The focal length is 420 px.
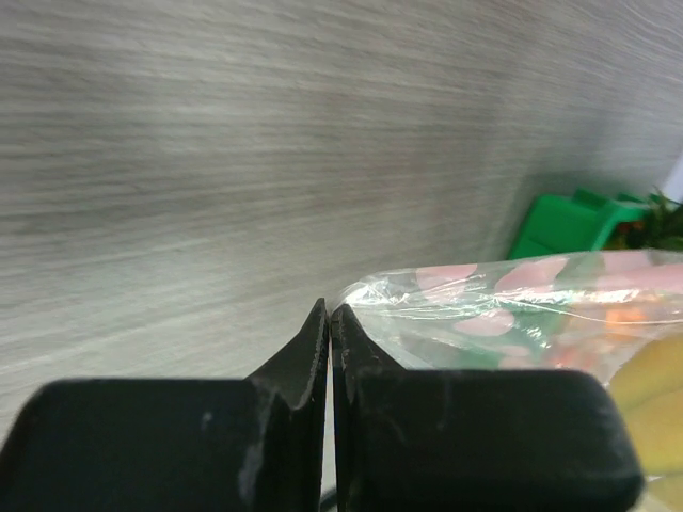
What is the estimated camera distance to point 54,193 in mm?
126

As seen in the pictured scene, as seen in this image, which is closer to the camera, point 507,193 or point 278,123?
point 278,123

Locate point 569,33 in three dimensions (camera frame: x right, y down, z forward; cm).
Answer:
(14.3, -14.2, 26.1)

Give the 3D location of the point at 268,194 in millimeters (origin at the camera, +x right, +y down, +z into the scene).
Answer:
(-31, -27, 176)

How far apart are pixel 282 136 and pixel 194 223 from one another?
4.9 centimetres

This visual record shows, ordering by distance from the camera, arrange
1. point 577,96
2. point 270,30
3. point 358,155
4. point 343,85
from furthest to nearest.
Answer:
point 577,96
point 358,155
point 343,85
point 270,30

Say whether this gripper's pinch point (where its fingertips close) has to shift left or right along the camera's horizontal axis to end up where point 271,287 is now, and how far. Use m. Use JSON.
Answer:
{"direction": "left", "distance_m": 0.031}

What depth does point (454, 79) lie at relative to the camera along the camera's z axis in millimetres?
214

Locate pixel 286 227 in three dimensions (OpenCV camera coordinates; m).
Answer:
(-0.025, -0.014, 0.191)

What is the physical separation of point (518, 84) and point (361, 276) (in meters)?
0.15

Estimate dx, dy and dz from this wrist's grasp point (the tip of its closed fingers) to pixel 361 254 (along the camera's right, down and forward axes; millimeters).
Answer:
(14, -20, 85)

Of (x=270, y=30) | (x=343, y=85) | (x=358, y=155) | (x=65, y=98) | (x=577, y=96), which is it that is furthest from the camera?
(x=577, y=96)

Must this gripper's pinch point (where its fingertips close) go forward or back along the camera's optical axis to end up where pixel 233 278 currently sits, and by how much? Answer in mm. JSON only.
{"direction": "forward", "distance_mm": 36}

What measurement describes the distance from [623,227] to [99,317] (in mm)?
383

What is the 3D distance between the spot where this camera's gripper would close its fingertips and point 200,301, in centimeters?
6.5

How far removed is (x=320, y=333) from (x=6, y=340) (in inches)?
4.30

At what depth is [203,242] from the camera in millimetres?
167

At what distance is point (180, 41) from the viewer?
0.13 meters

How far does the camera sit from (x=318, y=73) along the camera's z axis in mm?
163

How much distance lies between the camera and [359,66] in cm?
17.4

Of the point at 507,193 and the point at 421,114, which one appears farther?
the point at 507,193

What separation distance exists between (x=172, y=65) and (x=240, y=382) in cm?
12.7

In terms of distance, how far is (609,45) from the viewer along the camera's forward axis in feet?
0.99

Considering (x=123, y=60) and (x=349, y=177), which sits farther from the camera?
(x=349, y=177)

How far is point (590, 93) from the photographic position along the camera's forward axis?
319 mm

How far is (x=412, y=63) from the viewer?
19.1 cm

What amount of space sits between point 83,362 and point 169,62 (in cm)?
11.4
